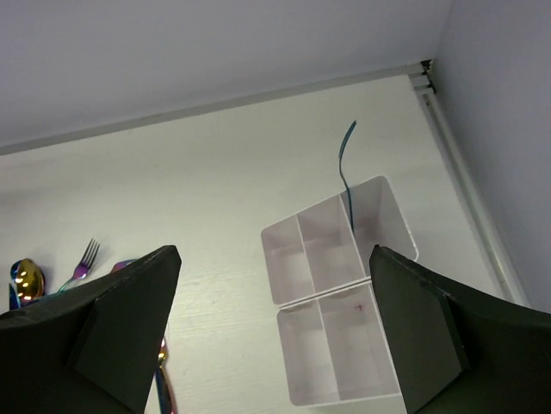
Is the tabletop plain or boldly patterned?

The tabletop looks plain, with no bold pattern.

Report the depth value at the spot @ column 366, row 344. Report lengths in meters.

Around 0.391 metres.

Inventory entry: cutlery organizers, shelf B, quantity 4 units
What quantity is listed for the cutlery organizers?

The listed quantity is 4 units.

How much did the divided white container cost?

I can't tell its price from the photo.

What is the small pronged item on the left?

It is a fork.

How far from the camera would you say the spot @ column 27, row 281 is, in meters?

I'd say 0.472 metres.

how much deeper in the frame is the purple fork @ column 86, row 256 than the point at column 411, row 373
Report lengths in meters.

The purple fork @ column 86, row 256 is 0.398 metres farther back.

